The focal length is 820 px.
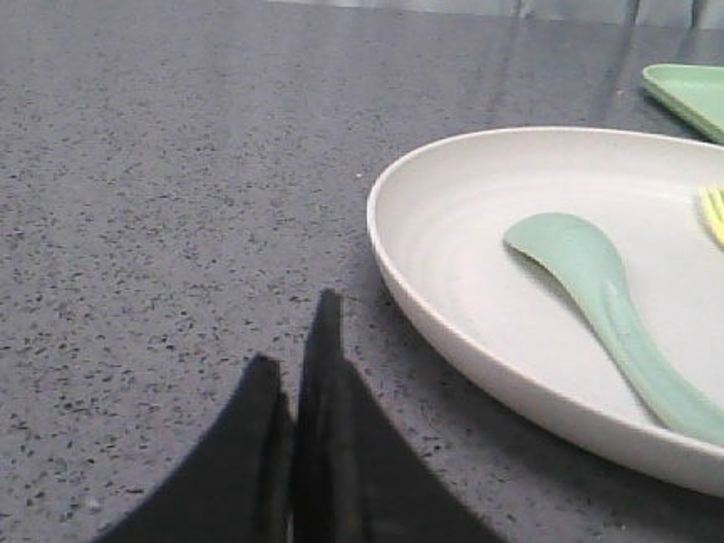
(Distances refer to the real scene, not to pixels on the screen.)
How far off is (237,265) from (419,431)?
4.15 inches

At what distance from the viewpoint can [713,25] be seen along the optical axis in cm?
79.2

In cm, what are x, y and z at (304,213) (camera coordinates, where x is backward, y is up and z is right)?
(-35.0, 2.5, -2.5)

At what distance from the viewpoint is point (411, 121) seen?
471mm

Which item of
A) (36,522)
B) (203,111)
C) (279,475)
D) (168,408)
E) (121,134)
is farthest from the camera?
(203,111)

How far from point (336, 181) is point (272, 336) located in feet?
0.435

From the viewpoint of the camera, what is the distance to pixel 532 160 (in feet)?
1.231

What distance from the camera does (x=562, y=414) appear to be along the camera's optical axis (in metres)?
0.216

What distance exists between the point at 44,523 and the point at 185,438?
4.2 cm

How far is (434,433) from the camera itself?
23.3 cm

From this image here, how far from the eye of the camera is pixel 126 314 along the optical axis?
26.9 cm

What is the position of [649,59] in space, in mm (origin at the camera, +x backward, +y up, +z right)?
(-653, 166, 224)

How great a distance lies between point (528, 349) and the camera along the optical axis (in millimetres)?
273

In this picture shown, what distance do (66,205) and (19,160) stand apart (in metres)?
0.056

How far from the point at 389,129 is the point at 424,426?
0.827 feet

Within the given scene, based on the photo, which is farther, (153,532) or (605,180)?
(605,180)

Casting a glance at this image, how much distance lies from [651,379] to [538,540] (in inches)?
3.18

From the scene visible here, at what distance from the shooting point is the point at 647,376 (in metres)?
0.264

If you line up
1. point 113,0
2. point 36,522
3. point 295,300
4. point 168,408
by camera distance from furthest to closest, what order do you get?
point 113,0
point 295,300
point 168,408
point 36,522

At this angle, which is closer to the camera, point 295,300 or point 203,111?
point 295,300

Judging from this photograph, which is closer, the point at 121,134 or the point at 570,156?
the point at 570,156

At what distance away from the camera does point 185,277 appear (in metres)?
0.293

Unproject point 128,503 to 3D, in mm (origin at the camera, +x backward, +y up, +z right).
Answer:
(-199, -56, -56)
